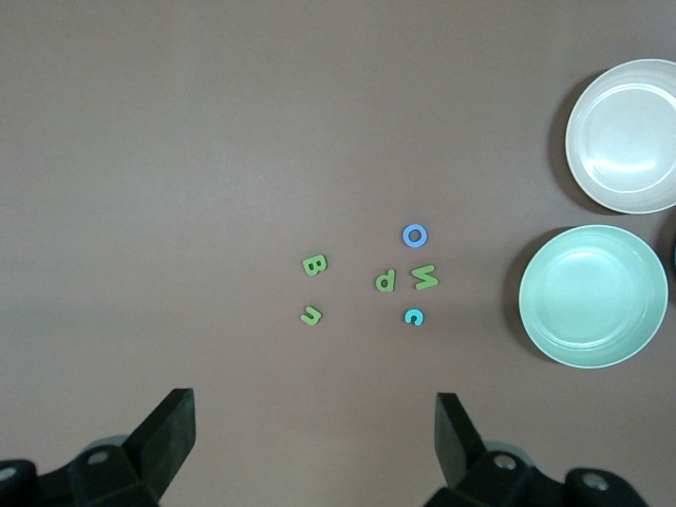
Give me the in-plane correction for aiming the gripper at the small green letter at (313, 264). Measure in centimeters. Use signs: + is right and up.
-3.1, 1.6
Determine the axial distance between the fingertips and the small green letter at (313, 264). Measure in centimeters.
42.4
